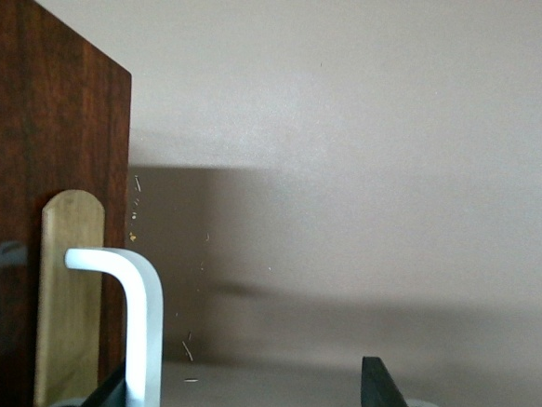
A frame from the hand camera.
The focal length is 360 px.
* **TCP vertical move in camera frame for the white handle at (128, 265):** up
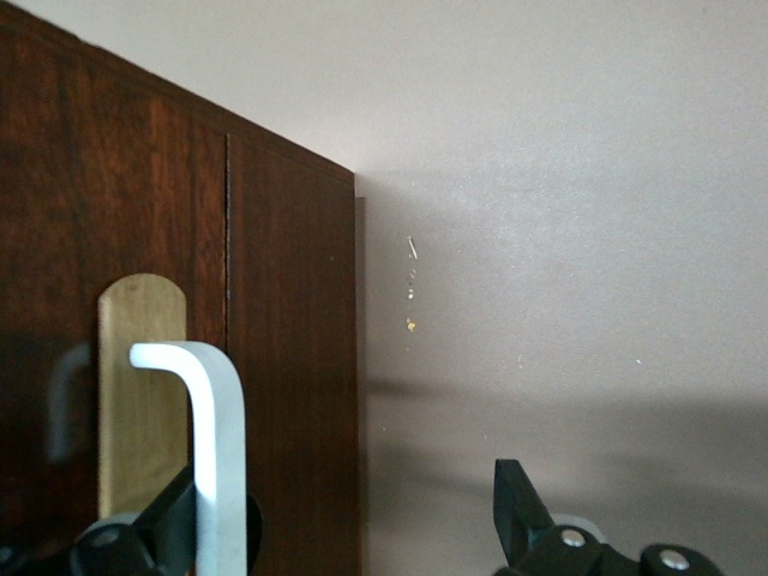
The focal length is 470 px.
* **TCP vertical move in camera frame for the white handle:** up
